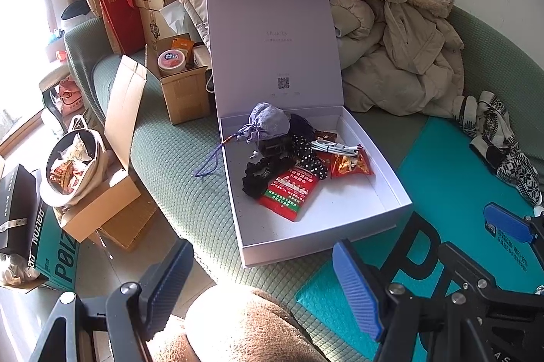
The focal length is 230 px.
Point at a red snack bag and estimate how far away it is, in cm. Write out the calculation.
Position in the image: (286, 193)
Endpoints: (273, 180), (304, 200)
Apparent span = √((304 - 273)² + (200 - 180)²) = 37 px
Real span ≈ 5.5 cm
Depth = focal length · real span / apparent span = 230 · 5.5 / 37 = 34.2 cm
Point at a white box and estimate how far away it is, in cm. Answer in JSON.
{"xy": [270, 19], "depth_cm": 33.4}
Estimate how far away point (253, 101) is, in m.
0.371
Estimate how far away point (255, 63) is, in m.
0.352
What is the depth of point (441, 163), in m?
0.392
